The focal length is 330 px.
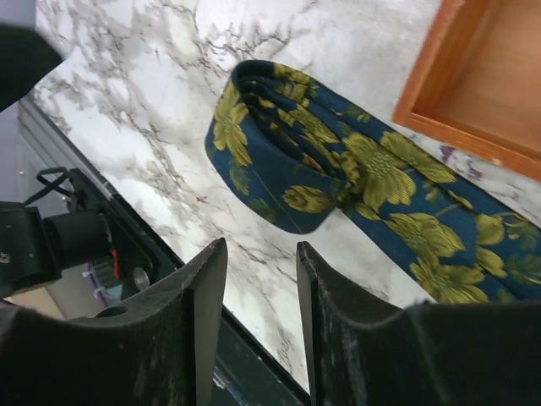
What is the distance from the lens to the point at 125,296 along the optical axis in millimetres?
419

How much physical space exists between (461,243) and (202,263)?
0.405 ft

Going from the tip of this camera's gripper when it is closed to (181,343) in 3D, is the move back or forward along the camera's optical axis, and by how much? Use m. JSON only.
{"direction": "back", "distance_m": 0.071}

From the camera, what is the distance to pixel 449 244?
16.2cm

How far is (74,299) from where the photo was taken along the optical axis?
1.735 feet

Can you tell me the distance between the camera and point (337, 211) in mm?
216

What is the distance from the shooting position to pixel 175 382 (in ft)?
0.24

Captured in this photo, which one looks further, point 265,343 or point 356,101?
point 265,343

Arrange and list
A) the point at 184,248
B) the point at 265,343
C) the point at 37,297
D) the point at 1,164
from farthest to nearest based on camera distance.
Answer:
the point at 37,297 → the point at 1,164 → the point at 184,248 → the point at 265,343

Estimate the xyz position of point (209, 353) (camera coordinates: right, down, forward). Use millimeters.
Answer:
(-21, 48, 108)

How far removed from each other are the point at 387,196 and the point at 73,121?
40.9 cm

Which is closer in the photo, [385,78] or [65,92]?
[385,78]

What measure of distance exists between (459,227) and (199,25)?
23.3cm

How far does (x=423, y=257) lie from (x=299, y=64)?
13.9 cm

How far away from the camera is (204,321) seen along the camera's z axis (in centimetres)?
10.1

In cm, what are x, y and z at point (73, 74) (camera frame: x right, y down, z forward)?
(-24.1, -15.8, 39.7)

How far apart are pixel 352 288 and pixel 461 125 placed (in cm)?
10.7

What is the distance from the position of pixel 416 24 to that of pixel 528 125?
73 mm

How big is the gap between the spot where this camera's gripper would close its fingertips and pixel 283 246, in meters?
0.10

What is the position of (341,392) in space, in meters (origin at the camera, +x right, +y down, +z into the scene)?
(0.013, 0.035, 0.061)

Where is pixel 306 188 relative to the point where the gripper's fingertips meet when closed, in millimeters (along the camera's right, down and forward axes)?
(23, -28, 20)

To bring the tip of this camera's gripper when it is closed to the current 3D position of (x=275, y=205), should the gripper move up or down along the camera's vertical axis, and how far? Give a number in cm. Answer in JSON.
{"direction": "up", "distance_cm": 1.9}

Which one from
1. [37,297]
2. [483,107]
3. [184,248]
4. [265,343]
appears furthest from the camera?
[37,297]

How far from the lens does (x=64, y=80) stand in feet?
1.36

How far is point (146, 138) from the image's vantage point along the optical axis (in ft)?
1.08

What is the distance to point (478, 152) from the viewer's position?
0.395 feet
